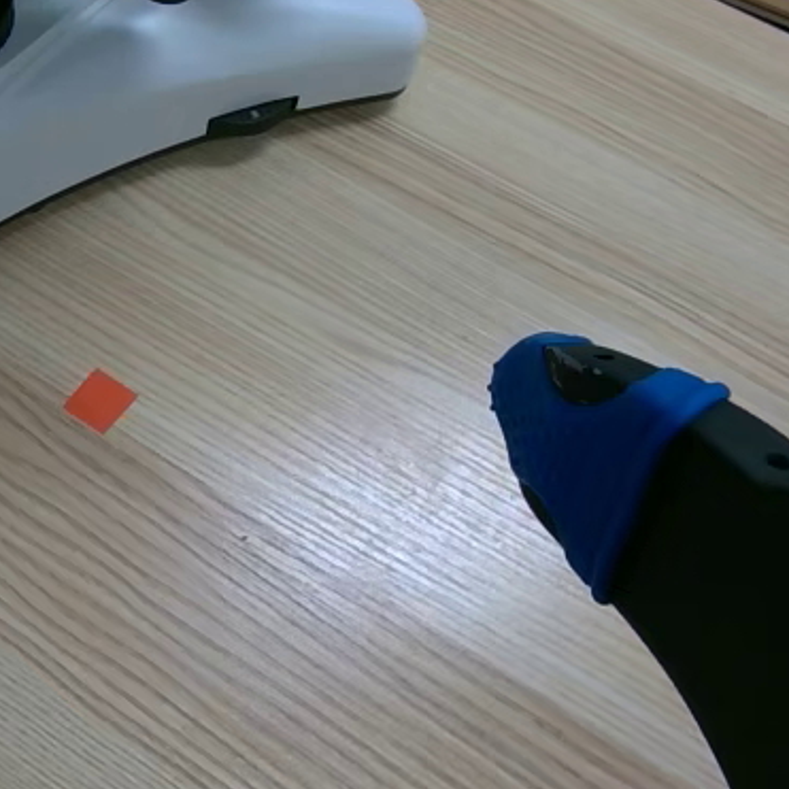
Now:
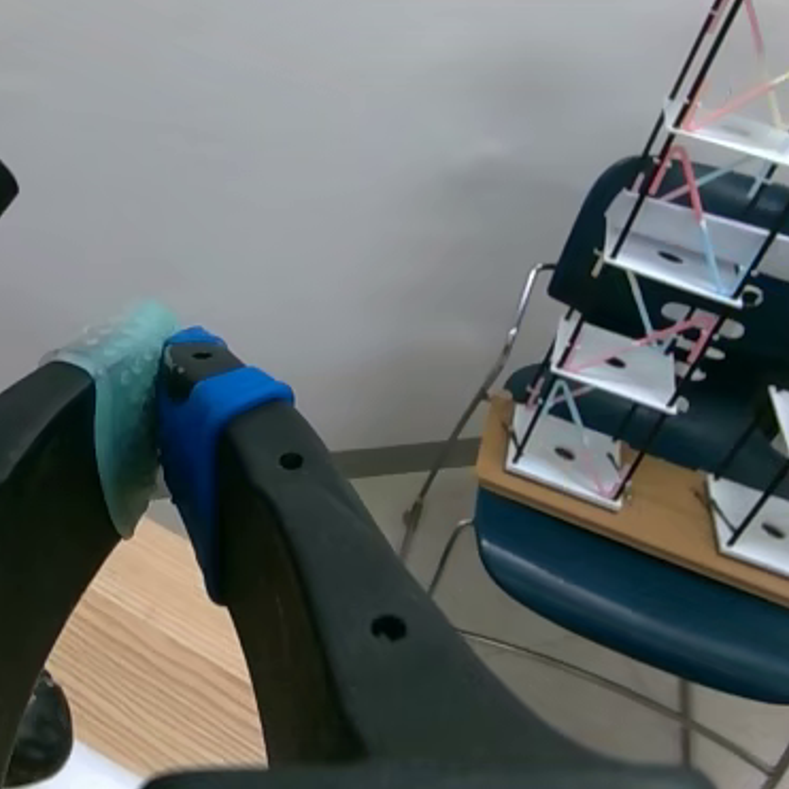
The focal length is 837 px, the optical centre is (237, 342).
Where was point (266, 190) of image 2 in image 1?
out of view
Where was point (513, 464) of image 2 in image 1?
out of view
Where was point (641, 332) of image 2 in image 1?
out of view
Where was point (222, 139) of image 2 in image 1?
out of view
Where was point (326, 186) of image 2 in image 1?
out of view
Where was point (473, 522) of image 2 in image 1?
hidden
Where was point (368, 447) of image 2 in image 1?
out of view
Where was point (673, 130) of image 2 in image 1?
out of view
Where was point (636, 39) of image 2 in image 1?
out of view
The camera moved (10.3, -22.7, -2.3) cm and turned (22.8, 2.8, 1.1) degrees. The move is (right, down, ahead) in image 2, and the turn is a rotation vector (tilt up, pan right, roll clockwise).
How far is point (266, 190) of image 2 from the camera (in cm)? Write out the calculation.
Same point in image 1: out of view, so can't triangulate
Depth ≈ 122.5 cm
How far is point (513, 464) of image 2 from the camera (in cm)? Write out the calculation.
Same point in image 1: out of view, so can't triangulate
Depth ≈ 112.4 cm
